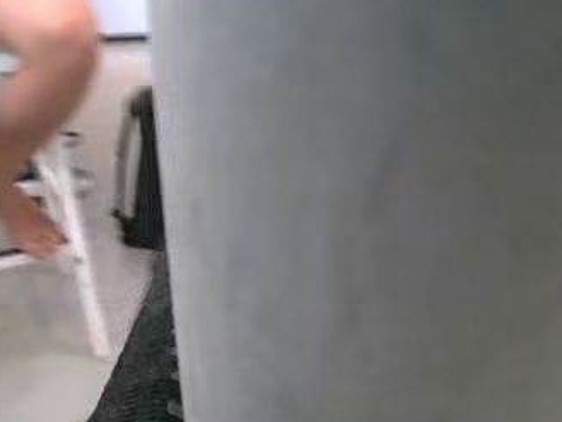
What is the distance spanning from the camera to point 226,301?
5.6 centimetres

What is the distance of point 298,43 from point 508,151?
0.015m

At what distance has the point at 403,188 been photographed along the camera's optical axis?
0.045 m

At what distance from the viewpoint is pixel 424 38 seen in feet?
0.135

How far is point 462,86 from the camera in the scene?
4.2 centimetres

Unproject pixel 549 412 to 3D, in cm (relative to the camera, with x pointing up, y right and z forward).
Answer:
(-1.5, 2.0, 5.1)

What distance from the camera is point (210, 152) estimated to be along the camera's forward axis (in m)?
0.052

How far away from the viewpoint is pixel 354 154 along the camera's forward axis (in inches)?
1.79

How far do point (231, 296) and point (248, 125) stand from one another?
1.4cm

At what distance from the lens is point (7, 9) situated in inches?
38.05

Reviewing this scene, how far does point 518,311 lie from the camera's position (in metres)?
0.047

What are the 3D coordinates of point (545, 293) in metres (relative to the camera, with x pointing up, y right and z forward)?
(-0.006, 0.018, 0.046)

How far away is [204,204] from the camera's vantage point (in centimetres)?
5.4

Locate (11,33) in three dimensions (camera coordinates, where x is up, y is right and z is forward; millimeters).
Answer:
(243, -372, 974)
